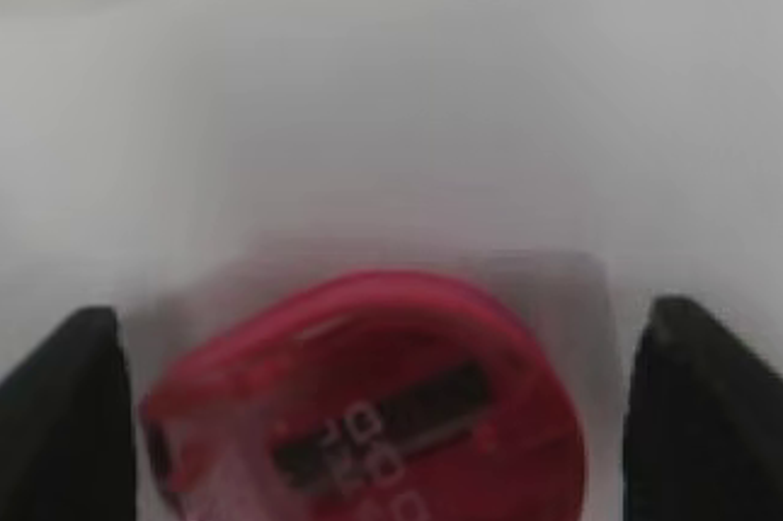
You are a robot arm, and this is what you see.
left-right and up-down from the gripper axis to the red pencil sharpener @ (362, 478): 0.1 cm to the left / 0.8 cm down
